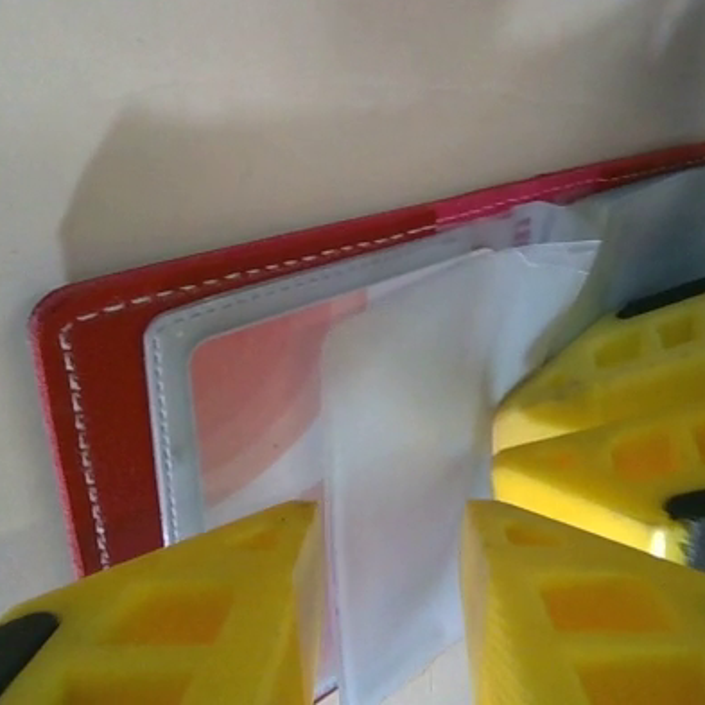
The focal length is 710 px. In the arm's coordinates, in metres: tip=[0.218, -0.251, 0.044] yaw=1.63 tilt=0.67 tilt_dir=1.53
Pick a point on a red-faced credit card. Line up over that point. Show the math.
Red-faced credit card: at (244, 391)
Where the gripper would land: (304, 448)
Error right in the picture ≈ -0.008 m
Error up in the picture ≈ 0.015 m
Picture right, in the arm's axes = (cos(yaw), sin(yaw)) = (cos(1.63), sin(1.63)) = (-0.059, 0.998)
Picture up, in the arm's axes = (-sin(yaw), cos(yaw)) = (-0.998, -0.059)
Move = error right × picture right + error up × picture up = -0.008 × (-0.059, 0.998) + 0.015 × (-0.998, -0.059) = (-0.014, -0.009) m
Goal = tip + move = (0.218, -0.251) + (-0.014, -0.009) = (0.204, -0.260) m
Length of the move = √((-0.014)² + (-0.009)²) = 0.017 m
Already lined up (within 0.02 m)? 0.017 < 0.02, so yes
